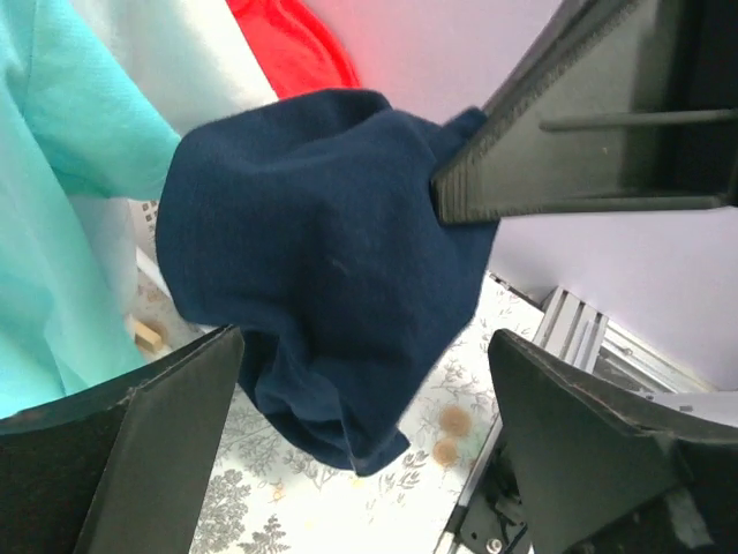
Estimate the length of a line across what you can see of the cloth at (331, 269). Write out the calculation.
Physical size ≈ 9.9 cm
Edges: (158, 225), (473, 306)
Size in pixels = √((473 - 158)² + (306 - 225)²) = 325 px
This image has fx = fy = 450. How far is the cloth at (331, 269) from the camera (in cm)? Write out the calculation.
Distance = focal length · physical size / size in pixels = 450 · 9.9 / 325 = 13.7 cm
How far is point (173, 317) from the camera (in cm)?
50.4
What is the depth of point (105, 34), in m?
0.213
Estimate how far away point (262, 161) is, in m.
0.140
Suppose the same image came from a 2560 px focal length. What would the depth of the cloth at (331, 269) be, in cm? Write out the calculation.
Distance = focal length · physical size / size in pixels = 2560 · 9.9 / 325 = 78.0 cm
